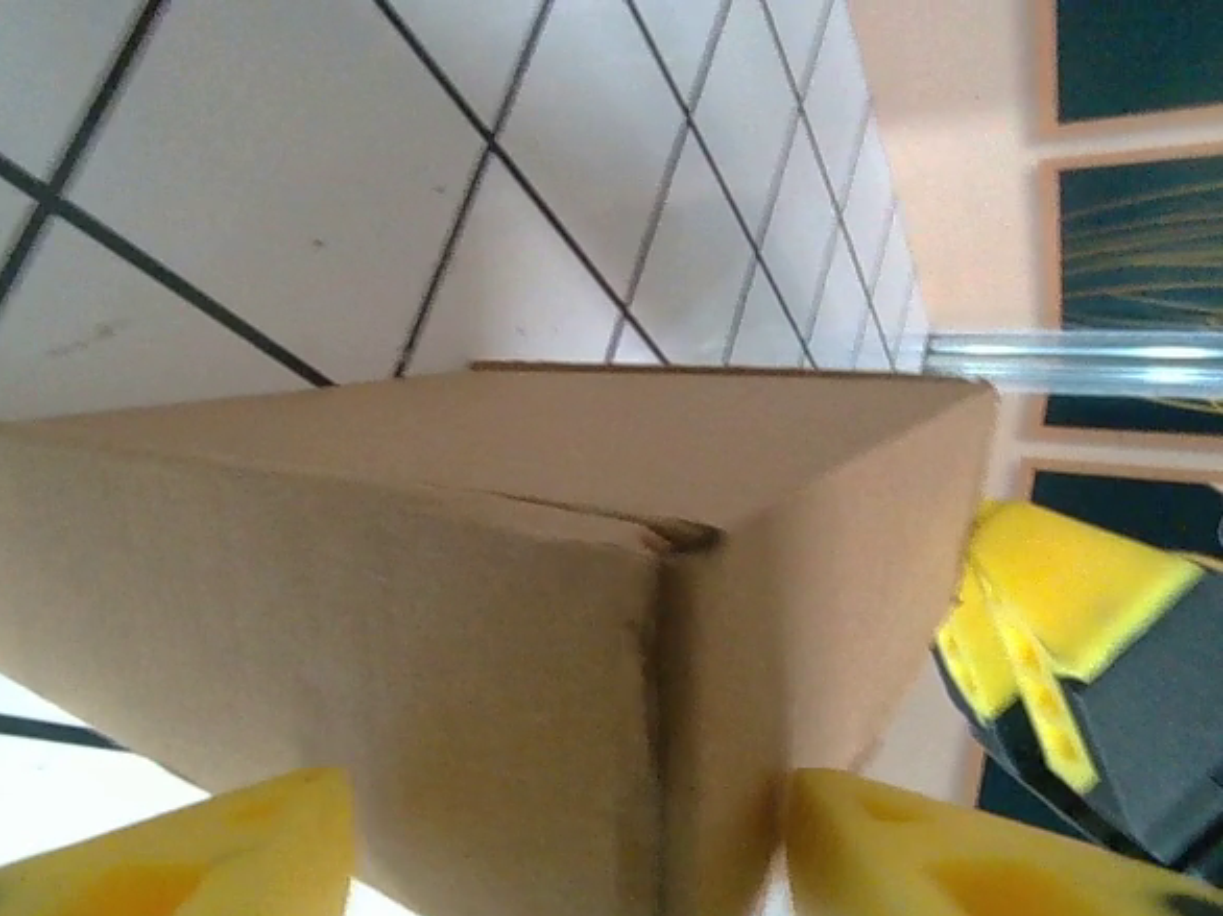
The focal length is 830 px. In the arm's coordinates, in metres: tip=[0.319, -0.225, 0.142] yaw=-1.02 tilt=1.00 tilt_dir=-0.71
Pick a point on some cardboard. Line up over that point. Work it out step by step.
Cardboard: at (566, 604)
Where the gripper would land: (563, 805)
Offset right in the image ≈ -0.016 m
Offset up in the image ≈ 0.030 m
Image right, in the arm's axes = (cos(yaw), sin(yaw)) = (cos(-1.02), sin(-1.02)) = (0.523, -0.852)
Image up, in the arm's axes = (-sin(yaw), cos(yaw)) = (0.852, 0.523)
Move = offset right * image right + offset up * image up = -0.016 * (0.523, -0.852) + 0.030 * (0.852, 0.523) = (0.017, 0.029) m
Goal = tip + move = (0.319, -0.225) + (0.017, 0.029) = (0.336, -0.196) m
Distance to move = sqrt(0.017^2 + 0.029^2) = 0.034 m
Lined up to begin with (within 0.02 m)? 0.034 >= 0.02, so no
